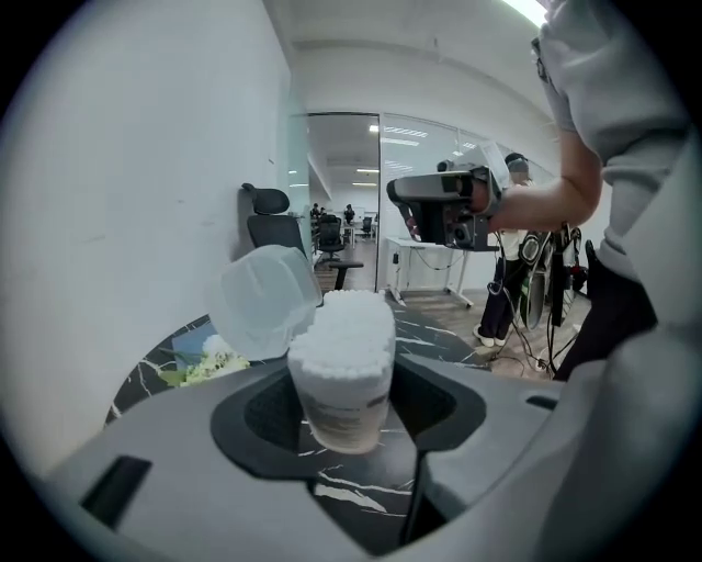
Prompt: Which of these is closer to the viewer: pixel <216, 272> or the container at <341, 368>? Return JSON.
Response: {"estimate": "container at <341, 368>"}

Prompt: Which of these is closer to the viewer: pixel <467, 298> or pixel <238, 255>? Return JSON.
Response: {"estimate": "pixel <238, 255>"}

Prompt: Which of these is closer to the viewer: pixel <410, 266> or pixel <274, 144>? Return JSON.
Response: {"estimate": "pixel <274, 144>"}

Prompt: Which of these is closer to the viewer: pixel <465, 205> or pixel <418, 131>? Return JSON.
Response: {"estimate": "pixel <465, 205>"}

